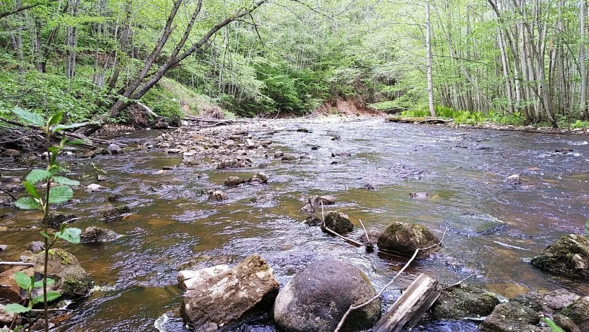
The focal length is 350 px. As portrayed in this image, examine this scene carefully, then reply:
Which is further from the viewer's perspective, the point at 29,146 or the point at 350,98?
the point at 350,98

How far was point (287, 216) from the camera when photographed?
14.7 feet

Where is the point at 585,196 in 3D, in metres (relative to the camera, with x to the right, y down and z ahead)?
(4.18, 0.43, 4.99)

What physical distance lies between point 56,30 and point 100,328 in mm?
13216

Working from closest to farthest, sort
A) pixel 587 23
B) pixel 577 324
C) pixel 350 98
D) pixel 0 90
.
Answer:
pixel 577 324
pixel 0 90
pixel 587 23
pixel 350 98

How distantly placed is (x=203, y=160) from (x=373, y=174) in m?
4.17

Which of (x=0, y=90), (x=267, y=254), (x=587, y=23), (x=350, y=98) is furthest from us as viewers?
(x=350, y=98)

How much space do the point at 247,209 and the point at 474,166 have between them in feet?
17.2

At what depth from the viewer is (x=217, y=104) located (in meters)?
21.6

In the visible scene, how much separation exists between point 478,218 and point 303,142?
814cm

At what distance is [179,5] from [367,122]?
14685mm

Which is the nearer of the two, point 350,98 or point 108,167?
point 108,167

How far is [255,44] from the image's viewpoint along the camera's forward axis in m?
27.5

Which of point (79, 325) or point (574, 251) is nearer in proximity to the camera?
point (79, 325)

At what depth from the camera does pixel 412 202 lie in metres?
5.03

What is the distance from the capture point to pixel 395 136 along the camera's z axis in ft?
44.6

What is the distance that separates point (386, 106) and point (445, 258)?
996 inches

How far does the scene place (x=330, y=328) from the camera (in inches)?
90.2

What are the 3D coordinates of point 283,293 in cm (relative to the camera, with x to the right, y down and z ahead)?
(-8, 91, 250)

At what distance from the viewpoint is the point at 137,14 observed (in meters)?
12.0

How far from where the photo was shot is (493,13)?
53.9 feet

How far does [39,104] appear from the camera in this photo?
6.18 meters

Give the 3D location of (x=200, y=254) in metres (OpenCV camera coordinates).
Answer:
(-0.92, 0.87, 3.43)
